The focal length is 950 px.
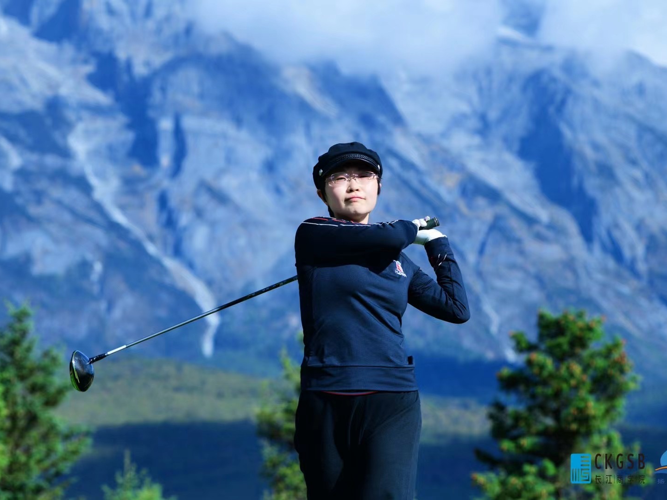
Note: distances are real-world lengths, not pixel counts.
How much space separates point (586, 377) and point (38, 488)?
2859 cm

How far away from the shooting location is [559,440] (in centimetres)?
2915

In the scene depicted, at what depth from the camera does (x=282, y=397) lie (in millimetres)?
52666

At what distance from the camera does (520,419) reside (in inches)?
1163

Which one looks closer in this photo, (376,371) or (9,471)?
(376,371)

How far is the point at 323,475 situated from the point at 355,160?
169cm

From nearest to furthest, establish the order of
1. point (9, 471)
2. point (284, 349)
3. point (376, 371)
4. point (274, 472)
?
point (376, 371) → point (9, 471) → point (274, 472) → point (284, 349)

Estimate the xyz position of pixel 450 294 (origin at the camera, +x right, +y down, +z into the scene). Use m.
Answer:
(0.65, 0.25, 5.31)

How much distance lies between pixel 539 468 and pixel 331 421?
24.3 m

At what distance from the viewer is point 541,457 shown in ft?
96.7

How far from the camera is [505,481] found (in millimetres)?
27840

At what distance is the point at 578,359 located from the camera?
2988cm

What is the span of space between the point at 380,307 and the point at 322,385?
1.67 feet

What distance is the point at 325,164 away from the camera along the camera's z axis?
5242 mm

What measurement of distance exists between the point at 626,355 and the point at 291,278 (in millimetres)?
26424

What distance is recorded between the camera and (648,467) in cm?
2167

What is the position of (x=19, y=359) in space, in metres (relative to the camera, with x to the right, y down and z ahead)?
(-15.84, 5.50, 47.68)

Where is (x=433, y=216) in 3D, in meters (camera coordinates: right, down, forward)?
(0.63, -0.21, 5.96)

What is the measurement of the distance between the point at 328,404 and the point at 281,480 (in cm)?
5043

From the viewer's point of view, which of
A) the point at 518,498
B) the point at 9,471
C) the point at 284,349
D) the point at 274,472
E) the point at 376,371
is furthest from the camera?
the point at 284,349

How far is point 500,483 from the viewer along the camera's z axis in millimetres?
28167

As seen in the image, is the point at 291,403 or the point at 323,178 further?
the point at 291,403

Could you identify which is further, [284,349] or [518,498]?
[284,349]
